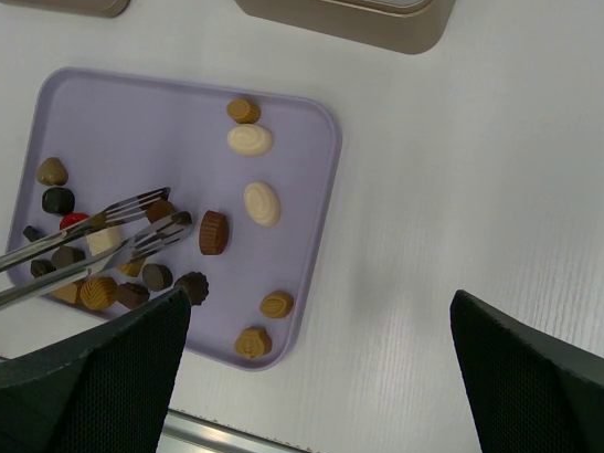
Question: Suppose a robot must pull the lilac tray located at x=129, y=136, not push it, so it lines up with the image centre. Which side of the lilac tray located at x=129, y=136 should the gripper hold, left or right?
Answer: right

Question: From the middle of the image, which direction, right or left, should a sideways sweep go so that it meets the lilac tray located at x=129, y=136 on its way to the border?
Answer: left

